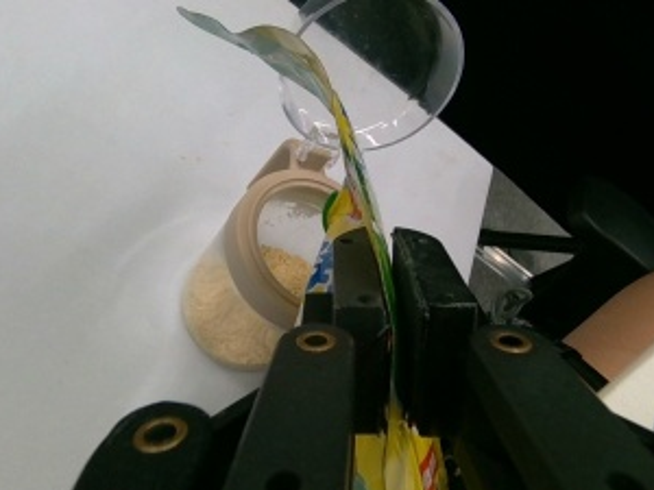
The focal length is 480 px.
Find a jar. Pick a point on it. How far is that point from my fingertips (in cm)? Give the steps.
Where the fingertips would meet: pixel (376, 293), depth: about 11.4 cm
Jar: pixel (249, 273), depth: about 19.8 cm
Ahead = object depth - fingertip depth = 19.8 - 11.4 = 8.4 cm
Right of the fingertips: about -4.6 cm
Down from the fingertips: about -0.3 cm
Total distance = sqrt(ahead^2 + right^2 + down^2) = sqrt(8.4^2 + (-4.6)^2 + (-0.3)^2) = 9.6 cm
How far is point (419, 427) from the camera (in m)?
0.085
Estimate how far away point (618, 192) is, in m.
0.450
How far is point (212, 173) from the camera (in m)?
0.319
